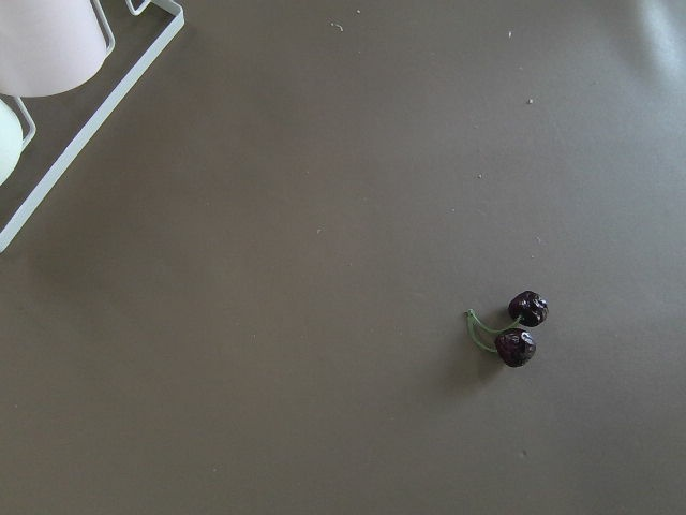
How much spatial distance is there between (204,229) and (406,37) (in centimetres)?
25.0

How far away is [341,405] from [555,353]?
0.177 m

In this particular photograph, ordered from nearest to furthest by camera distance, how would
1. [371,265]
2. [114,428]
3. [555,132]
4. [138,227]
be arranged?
[114,428] → [138,227] → [371,265] → [555,132]

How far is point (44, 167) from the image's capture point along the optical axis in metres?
0.345

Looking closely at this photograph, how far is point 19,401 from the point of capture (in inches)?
12.06

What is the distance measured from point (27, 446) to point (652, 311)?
47.5 centimetres

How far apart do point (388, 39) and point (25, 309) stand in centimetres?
35.3

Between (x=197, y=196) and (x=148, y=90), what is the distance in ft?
0.306

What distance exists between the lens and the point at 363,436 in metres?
0.345

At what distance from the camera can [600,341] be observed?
0.404m

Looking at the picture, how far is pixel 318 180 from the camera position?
0.388m

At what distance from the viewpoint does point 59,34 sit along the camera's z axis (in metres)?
0.253

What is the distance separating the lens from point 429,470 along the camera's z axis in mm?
348

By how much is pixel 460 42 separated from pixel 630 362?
12.33 inches

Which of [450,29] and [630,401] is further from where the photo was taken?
[450,29]

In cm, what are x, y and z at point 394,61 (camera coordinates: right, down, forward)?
(4.5, -17.3, 43.3)

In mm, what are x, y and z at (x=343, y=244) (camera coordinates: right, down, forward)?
(0, -12, 379)

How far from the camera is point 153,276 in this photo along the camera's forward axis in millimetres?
343

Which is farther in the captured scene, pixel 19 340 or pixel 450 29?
pixel 450 29

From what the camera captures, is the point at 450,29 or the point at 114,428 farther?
the point at 450,29

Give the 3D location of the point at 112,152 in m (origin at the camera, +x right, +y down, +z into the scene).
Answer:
(-0.167, -0.077, 0.359)

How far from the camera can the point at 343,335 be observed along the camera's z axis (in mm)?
361

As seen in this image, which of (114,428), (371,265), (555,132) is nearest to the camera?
(114,428)
